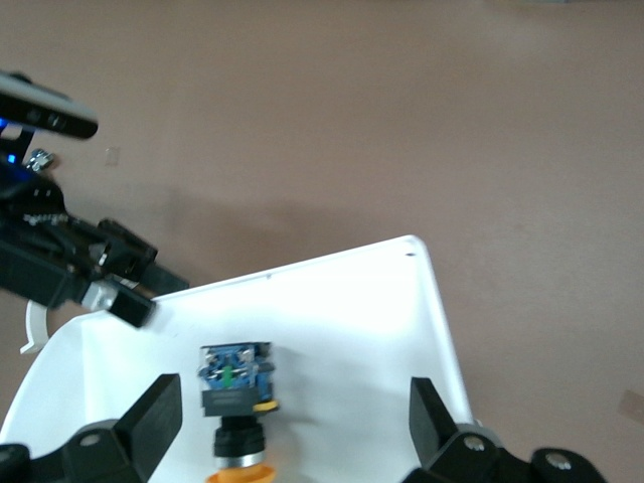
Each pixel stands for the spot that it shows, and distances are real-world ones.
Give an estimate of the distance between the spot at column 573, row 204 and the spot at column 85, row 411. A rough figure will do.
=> 0.48 m
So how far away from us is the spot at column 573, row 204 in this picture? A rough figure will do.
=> 0.40 m
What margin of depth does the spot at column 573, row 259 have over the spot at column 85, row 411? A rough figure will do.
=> 0.11 m
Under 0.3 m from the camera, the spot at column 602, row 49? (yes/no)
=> no
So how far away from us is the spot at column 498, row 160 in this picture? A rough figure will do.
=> 0.43 m
